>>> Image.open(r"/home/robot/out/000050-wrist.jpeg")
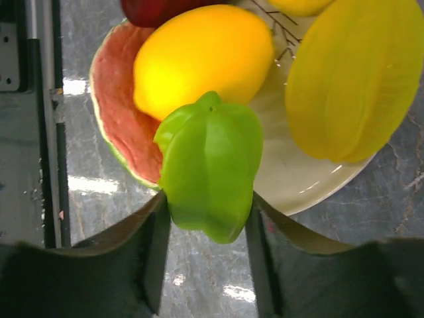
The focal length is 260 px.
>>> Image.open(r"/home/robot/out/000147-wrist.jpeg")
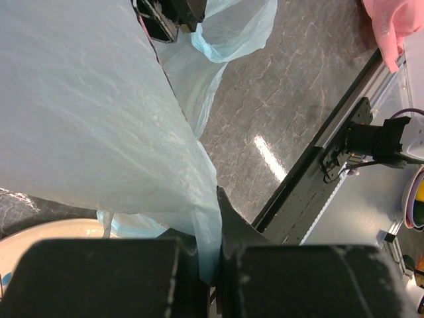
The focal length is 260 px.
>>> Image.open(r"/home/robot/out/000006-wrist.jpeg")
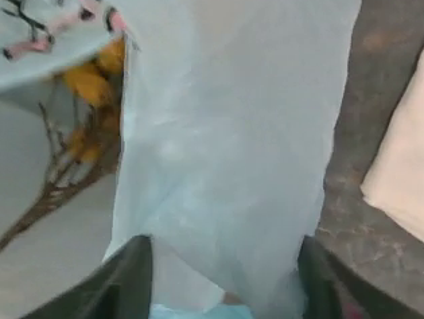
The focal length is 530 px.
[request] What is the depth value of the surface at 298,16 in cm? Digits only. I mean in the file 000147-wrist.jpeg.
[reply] 41.0
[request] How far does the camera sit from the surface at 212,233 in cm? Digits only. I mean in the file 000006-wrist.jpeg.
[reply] 14.1
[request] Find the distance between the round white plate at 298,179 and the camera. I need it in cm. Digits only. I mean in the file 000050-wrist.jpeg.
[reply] 18.4
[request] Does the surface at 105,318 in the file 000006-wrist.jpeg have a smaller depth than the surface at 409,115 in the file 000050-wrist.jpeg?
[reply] Yes
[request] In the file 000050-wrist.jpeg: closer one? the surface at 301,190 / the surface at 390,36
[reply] surface at 390,36
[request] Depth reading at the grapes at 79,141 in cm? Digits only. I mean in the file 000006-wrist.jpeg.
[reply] 37.8
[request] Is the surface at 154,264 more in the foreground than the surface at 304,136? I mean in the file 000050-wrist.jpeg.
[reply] Yes
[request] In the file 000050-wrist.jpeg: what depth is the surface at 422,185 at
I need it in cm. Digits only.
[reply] 16.9
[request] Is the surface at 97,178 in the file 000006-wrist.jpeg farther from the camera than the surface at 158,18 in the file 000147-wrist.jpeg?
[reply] Yes
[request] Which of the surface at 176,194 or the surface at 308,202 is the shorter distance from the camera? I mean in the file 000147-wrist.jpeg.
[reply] surface at 176,194
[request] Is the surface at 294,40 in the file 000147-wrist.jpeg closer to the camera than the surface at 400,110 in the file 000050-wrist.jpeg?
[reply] No
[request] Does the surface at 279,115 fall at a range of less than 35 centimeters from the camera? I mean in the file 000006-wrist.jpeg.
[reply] Yes
